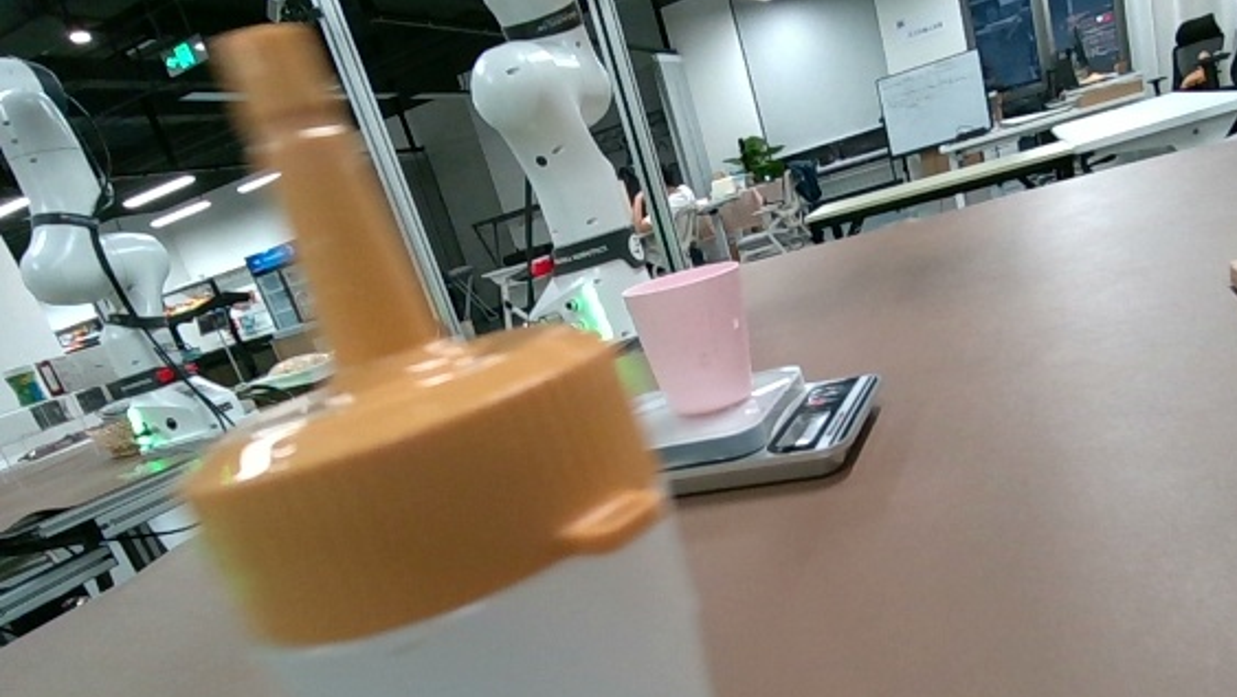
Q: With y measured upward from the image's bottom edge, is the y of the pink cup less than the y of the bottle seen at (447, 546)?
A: no
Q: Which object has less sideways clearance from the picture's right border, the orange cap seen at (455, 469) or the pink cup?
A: the pink cup
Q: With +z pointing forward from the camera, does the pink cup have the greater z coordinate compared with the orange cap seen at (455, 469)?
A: yes
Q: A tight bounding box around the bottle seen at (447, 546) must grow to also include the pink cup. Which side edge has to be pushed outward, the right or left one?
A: right
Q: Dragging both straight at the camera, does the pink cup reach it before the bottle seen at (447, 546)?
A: no
